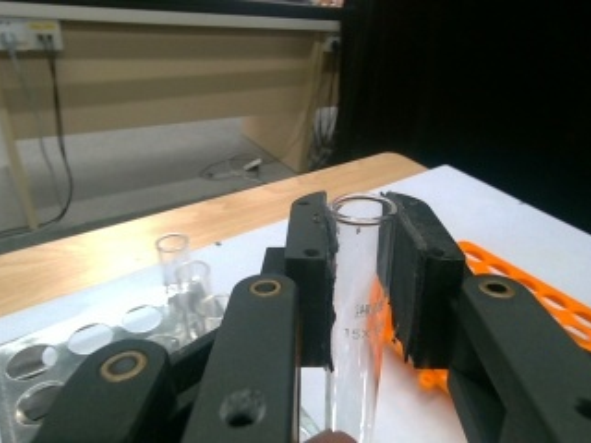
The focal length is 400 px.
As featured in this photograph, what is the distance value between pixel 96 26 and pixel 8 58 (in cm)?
25.7

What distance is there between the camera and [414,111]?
1386 millimetres

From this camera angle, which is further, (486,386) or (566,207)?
(566,207)

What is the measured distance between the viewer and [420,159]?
139.4 centimetres

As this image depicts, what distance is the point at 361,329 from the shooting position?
93 millimetres

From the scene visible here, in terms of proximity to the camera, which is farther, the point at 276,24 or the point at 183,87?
the point at 183,87

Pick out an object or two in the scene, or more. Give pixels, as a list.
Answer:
- glass test tube (355, 305)

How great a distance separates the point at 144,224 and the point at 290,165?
160.5 centimetres

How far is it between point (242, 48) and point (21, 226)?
40.95 inches

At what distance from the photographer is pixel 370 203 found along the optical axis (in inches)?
3.71

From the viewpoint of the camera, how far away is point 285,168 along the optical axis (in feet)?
6.676

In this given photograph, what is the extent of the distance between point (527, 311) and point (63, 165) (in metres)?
1.707

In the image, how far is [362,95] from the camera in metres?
1.390

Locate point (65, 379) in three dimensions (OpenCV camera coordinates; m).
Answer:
(-0.097, 0.067, 0.174)

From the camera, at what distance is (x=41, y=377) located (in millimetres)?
174

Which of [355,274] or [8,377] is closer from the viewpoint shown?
[355,274]

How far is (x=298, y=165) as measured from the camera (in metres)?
1.955

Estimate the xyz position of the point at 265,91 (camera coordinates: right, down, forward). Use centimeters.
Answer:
(-12.6, -54.8, 169.4)
